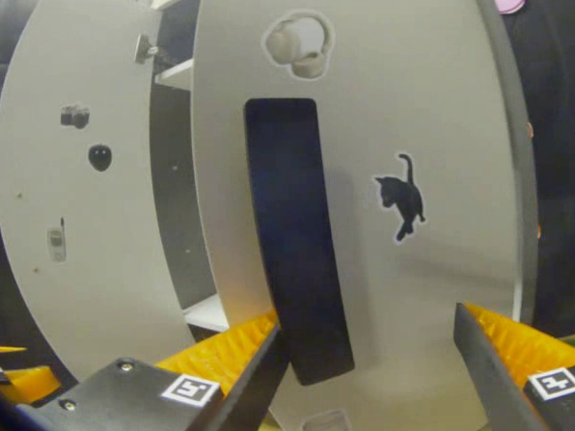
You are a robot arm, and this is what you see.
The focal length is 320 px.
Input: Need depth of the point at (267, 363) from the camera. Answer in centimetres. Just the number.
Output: 11.3
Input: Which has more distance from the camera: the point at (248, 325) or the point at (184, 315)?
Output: point at (184, 315)
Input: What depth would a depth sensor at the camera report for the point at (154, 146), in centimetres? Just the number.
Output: 45.7
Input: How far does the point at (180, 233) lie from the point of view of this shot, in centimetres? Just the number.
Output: 50.6
